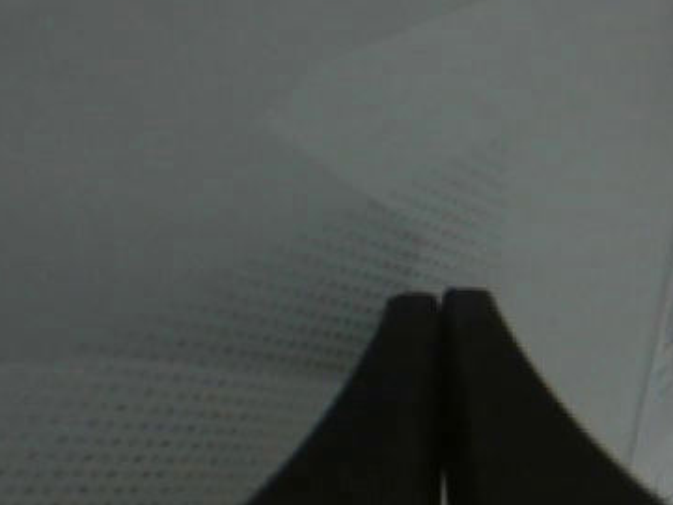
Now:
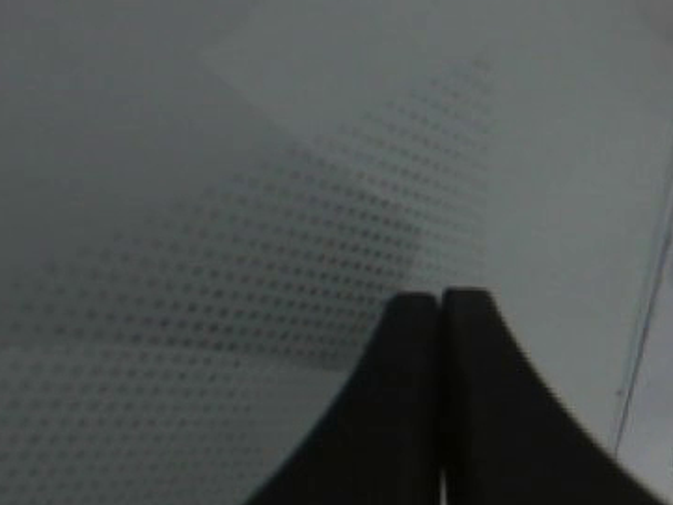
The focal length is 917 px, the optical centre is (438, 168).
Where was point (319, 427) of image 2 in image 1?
on the gripper
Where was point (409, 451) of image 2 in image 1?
on the gripper
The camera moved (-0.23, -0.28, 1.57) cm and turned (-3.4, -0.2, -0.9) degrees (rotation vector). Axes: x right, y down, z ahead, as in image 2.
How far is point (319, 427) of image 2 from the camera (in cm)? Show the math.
Match in image 1: it moves with the camera, so can't triangulate
Depth by eye ≈ 8.6 cm
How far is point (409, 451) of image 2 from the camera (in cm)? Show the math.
Match in image 1: it moves with the camera, so can't triangulate
Depth by eye ≈ 8.2 cm
